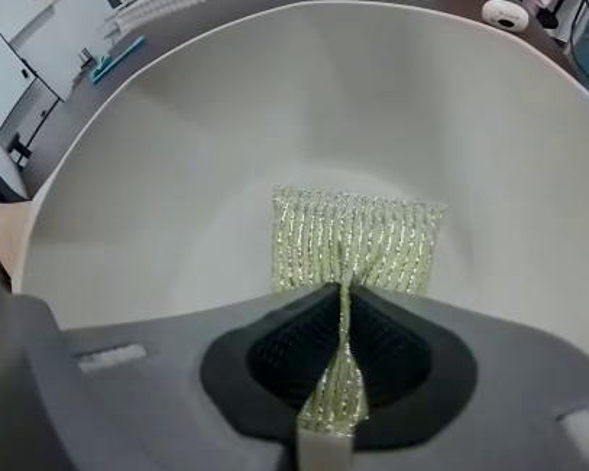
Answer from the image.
Where along the depth axis is point (495, 282), counting from the camera?
=> 9.2 centimeters.
Where along the depth axis is point (358, 39), counting from the camera?
=> 9.0 centimeters.
Where along the depth axis is point (449, 74), counting from the camera?
=> 7.6 centimeters.
Where along the depth axis is point (484, 220), counting from the camera?
=> 9.5 centimeters.
Where along the depth axis is point (355, 133), counting from the camera?
=> 13.5 centimeters.
Where along the depth axis is point (458, 239), counting from the camera?
=> 11.1 centimeters.
